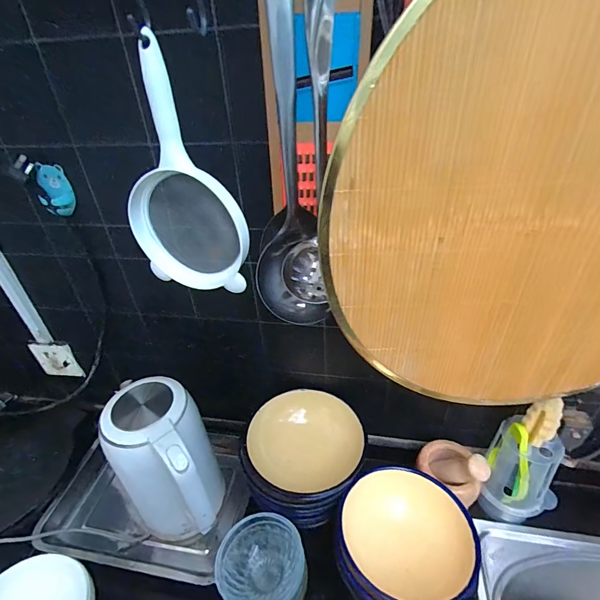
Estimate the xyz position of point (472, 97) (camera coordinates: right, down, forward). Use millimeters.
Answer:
(118, -139, 255)

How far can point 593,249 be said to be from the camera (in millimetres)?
329

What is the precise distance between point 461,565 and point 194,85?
2.110ft

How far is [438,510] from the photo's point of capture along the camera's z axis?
21.38 inches

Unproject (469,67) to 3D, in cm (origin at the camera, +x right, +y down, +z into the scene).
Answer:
(11.2, -15.3, 24.5)

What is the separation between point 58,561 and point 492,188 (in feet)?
2.515

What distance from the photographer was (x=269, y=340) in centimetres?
68.2

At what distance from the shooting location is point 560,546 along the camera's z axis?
0.602 meters

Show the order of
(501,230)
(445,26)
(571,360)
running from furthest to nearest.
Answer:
1. (571,360)
2. (501,230)
3. (445,26)

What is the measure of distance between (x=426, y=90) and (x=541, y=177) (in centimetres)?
11.7

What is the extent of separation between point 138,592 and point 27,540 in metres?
0.207

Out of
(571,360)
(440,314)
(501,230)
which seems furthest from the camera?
(571,360)

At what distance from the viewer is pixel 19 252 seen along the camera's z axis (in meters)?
0.657

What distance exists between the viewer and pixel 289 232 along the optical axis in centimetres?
37.4

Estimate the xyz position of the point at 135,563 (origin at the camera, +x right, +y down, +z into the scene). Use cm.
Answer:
(-26.9, 43.1, 60.8)

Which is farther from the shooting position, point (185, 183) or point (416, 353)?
point (416, 353)

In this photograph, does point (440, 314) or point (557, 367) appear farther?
point (557, 367)

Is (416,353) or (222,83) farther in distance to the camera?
(416,353)

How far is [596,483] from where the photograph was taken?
2.268 feet

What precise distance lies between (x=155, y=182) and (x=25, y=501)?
0.665m

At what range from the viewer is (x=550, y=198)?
0.298m

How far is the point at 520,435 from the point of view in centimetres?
56.9

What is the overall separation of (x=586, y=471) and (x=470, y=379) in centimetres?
47.8
